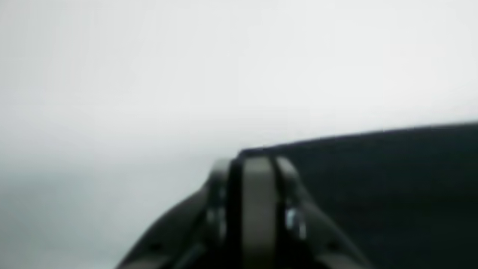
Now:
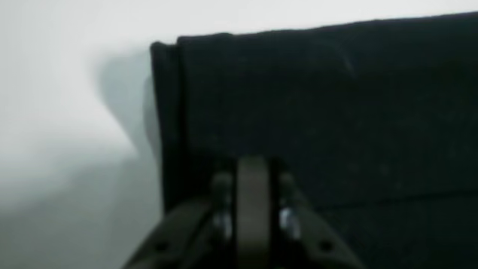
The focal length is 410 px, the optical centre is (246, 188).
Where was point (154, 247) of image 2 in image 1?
on the gripper
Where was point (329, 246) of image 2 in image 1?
on the gripper
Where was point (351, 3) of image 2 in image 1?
out of view
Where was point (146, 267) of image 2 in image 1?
on the gripper
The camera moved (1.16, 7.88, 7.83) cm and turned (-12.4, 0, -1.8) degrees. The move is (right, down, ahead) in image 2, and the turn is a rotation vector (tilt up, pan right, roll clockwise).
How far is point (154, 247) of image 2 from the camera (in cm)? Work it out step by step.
In image 1: it moves with the camera, so can't triangulate
Depth ≈ 8.9 cm
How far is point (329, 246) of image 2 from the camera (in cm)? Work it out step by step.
In image 1: it moves with the camera, so can't triangulate
Depth ≈ 8.8 cm
